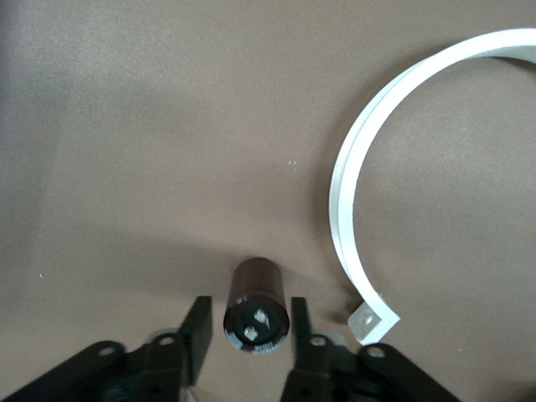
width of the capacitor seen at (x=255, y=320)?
around 26 mm
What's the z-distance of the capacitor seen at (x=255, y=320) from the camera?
around 143 mm
